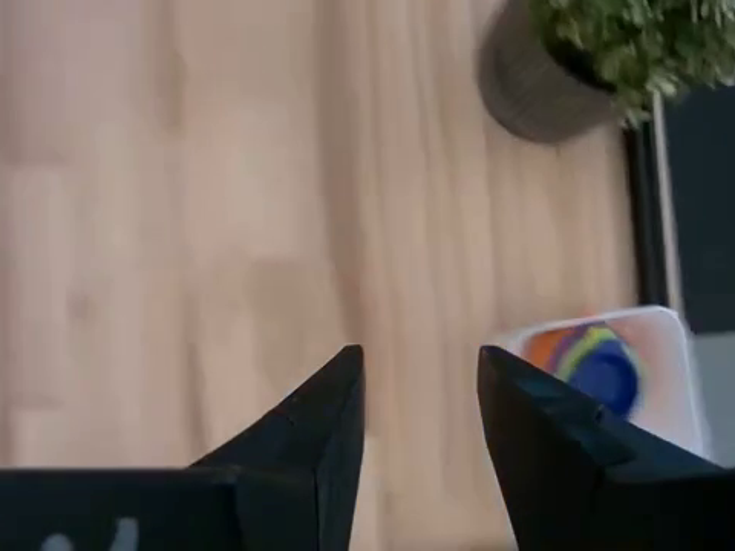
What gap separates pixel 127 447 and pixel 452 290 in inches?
11.52

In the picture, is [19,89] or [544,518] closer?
[544,518]

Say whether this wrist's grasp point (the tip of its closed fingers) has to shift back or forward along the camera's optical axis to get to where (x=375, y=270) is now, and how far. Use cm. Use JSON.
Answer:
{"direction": "forward", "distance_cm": 31.2}

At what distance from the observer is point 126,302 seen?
39.8 centimetres

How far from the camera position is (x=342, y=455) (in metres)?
0.07

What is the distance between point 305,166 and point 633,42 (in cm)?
24.9

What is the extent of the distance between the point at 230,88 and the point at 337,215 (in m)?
0.14

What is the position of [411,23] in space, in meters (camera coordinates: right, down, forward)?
(0.038, -0.218, 0.428)

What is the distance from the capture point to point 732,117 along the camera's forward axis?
1.477 feet

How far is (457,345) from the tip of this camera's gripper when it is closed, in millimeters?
328

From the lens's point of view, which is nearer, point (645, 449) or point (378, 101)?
point (645, 449)

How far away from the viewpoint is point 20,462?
0.39 metres

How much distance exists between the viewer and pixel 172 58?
1.331 feet

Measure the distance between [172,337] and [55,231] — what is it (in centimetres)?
12.1

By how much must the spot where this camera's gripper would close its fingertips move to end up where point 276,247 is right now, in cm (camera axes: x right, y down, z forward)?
(-8.8, -4.2, 30.3)

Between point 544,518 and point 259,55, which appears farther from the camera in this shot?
point 259,55

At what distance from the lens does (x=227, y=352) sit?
1.331ft

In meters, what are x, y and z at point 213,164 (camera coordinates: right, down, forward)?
(-0.125, -0.090, 0.407)

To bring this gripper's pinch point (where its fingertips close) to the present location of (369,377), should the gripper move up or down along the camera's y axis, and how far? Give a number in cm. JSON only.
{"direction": "down", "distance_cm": 6.7}

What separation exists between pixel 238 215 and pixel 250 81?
0.363 ft

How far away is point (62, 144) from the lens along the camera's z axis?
1.296 ft

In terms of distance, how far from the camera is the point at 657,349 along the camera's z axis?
0.37 m

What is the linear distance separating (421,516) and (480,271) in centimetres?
21.6

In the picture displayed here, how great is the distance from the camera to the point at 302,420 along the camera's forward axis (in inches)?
2.74

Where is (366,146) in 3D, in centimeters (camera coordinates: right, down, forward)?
(0.0, -10.9, 42.1)
